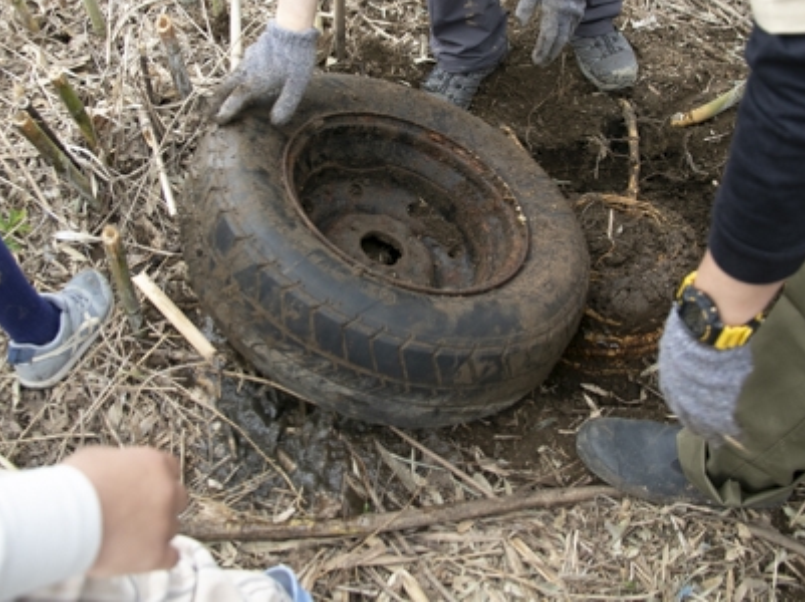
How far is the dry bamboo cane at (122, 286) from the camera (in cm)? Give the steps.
Opposite edges: (106, 225), (138, 334)
Actual size ≈ 30.2 cm
Size in the image = √((138 - 106)² + (334 - 225)²) = 114 px
Focal length ≈ 780 px
Distance = focal length · actual size / size in the image = 780 · 30.2 / 114 = 206.6 cm
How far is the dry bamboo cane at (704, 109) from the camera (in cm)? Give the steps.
Opposite edges: (670, 125), (745, 87)
Actual size ≈ 33.2 cm
Size in the image = √((745 - 670)² + (125 - 87)²) = 84 px
Distance = focal length · actual size / size in the image = 780 · 33.2 / 84 = 308.3 cm
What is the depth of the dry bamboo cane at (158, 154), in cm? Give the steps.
Opposite edges: (140, 104), (175, 216)
Actual size ≈ 38.6 cm
Size in the image = √((175 - 140)² + (216 - 104)²) = 117 px
Distance = focal length · actual size / size in the image = 780 · 38.6 / 117 = 257.3 cm
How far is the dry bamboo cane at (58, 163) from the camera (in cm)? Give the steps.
Opposite edges: (19, 118), (97, 202)
Actual size ≈ 33.5 cm
Size in the image = √((97 - 19)² + (202 - 118)²) = 115 px
Distance = focal length · actual size / size in the image = 780 · 33.5 / 115 = 227.2 cm
